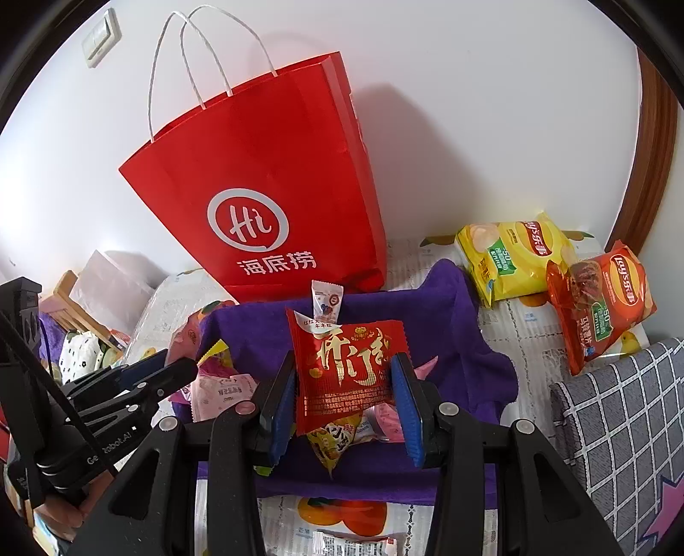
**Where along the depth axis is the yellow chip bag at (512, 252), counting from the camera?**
That's 260 millimeters.

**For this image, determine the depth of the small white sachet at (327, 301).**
Roughly 282 millimeters from the viewpoint.

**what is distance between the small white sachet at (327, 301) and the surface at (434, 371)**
roughly 135 millimeters

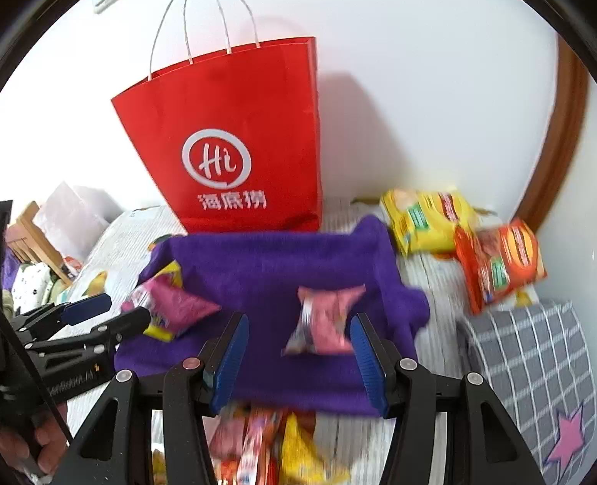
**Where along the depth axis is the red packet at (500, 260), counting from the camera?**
That's 234 millimeters.

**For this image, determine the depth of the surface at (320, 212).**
Roughly 336 millimeters from the viewpoint.

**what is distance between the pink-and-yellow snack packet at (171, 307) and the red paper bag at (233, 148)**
roughly 190 millimeters

